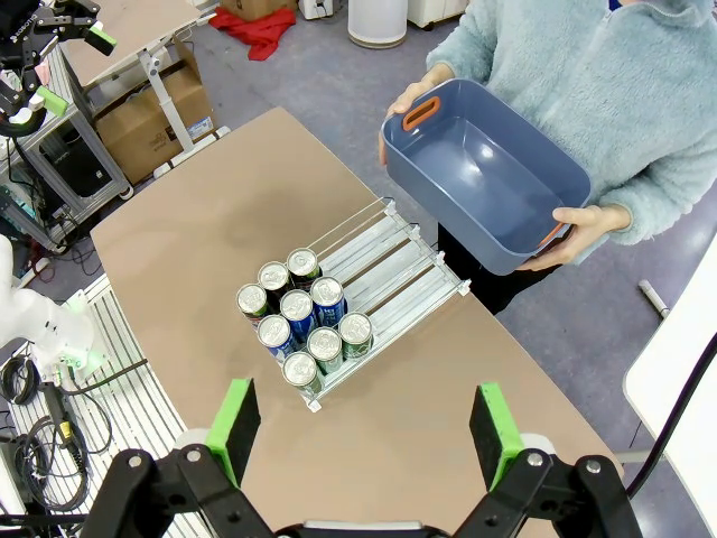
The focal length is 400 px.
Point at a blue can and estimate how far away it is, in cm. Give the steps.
Pixel: (327, 291)
Endpoints: (315, 305), (343, 297)
Apparent size = √((343 − 315)² + (305 − 297)²) = 29 px
Physical size ≈ 4.5 cm
Distance = focal length × physical size ÷ apparent size = 400 × 4.5 ÷ 29 = 62.1 cm
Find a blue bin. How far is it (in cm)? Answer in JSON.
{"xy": [472, 161], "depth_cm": 63.4}
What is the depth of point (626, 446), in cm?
146.6
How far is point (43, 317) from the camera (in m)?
0.690
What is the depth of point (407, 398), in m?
0.698
